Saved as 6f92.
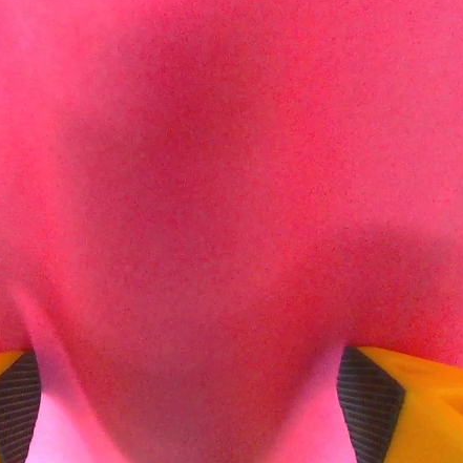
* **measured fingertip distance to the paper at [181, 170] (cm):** 5
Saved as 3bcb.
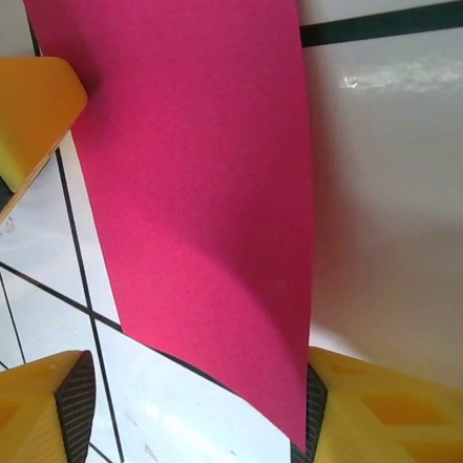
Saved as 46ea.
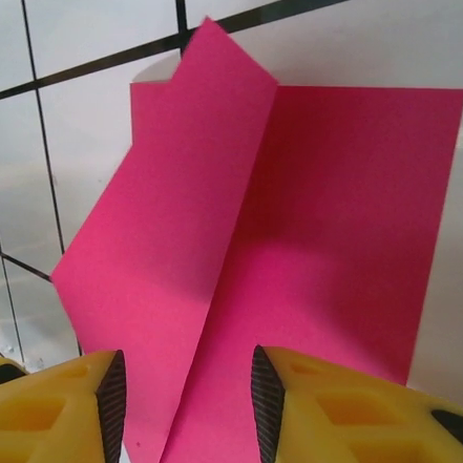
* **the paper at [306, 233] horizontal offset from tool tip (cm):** right by 3
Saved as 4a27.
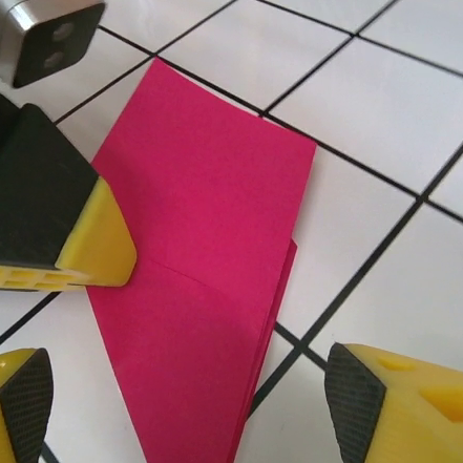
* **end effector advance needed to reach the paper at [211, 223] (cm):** 11
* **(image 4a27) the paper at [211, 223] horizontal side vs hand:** right
